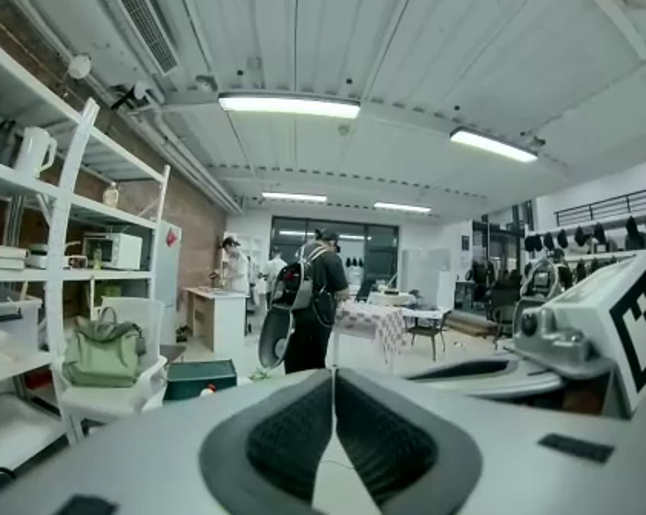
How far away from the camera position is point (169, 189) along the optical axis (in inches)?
111.87

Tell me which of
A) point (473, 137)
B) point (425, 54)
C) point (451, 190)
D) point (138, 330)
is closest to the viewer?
point (138, 330)

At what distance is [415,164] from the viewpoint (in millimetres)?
3255

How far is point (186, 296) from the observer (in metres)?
3.43

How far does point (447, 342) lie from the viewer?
3348mm

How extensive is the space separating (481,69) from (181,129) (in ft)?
11.21

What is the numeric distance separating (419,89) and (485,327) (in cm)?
413.7

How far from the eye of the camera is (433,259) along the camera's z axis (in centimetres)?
478.6

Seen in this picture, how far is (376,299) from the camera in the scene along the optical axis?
13.413ft

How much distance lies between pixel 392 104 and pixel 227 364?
2.57 m

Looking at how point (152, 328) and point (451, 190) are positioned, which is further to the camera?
point (451, 190)

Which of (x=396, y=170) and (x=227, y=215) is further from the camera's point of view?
(x=227, y=215)

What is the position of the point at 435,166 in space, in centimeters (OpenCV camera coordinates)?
(171.9, -141.5, 320.2)

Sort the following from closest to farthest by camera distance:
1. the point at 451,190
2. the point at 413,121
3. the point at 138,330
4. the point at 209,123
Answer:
the point at 138,330 → the point at 413,121 → the point at 209,123 → the point at 451,190

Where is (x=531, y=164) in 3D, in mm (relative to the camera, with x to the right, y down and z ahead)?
(3025, -1360, 2506)

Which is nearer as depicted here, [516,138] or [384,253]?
[516,138]

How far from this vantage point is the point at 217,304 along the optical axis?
272.3 centimetres

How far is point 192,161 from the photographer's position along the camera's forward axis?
8.870ft

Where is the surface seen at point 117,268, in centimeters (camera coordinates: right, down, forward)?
(-149.4, 8.5, 137.2)

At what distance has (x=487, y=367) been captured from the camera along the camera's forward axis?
13.7cm

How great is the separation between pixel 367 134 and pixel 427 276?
3.36 m

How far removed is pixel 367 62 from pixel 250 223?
3685 mm

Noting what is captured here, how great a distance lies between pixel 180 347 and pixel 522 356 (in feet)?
7.25
